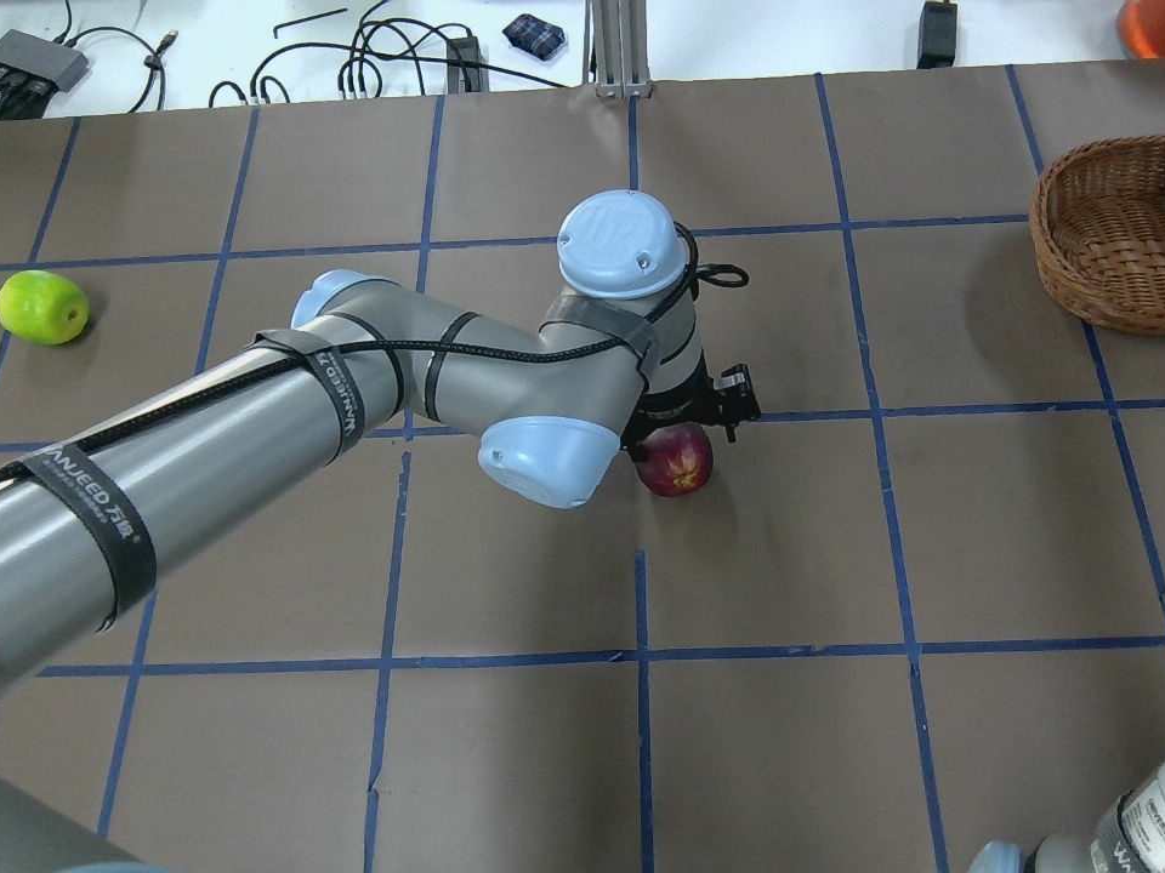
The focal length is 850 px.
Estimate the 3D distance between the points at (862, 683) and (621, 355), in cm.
43.2
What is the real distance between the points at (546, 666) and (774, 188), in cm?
60.1
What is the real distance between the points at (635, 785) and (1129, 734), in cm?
43.2
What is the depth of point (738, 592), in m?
0.81
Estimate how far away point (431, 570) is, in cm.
83.0
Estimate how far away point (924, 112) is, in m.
1.04
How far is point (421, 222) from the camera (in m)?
1.01
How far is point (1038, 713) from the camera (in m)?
0.75
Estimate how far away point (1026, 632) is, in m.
0.77
